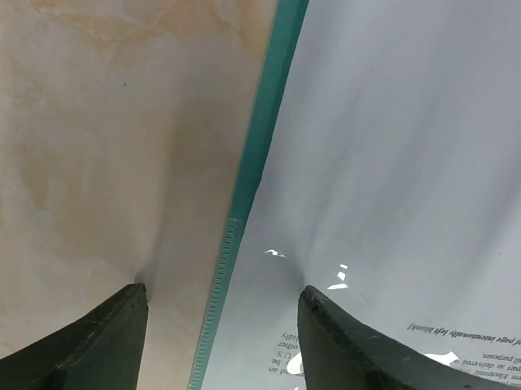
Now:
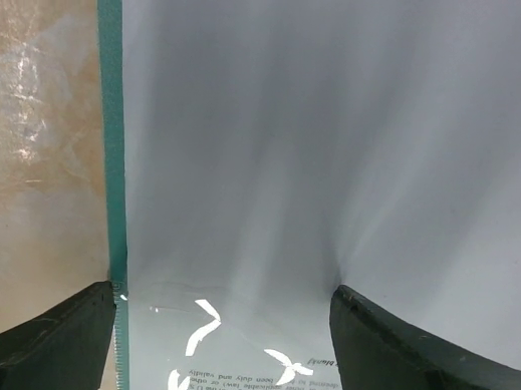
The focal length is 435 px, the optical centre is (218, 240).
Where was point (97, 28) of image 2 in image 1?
out of view
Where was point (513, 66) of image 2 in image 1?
out of view
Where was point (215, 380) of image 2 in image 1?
hidden
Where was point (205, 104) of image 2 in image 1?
out of view
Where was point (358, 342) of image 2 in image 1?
on the gripper
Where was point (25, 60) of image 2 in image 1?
out of view
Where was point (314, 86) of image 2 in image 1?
out of view
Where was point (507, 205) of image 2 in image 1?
out of view
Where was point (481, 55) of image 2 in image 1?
out of view
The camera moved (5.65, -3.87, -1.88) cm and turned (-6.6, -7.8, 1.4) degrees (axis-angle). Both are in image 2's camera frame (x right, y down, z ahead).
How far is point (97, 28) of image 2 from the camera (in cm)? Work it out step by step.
Same point in image 1: out of view, so can't triangulate
Depth by eye ≈ 10.7 cm
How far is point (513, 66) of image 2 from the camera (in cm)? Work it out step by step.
Same point in image 1: out of view, so can't triangulate
Depth by eye ≈ 10.7 cm
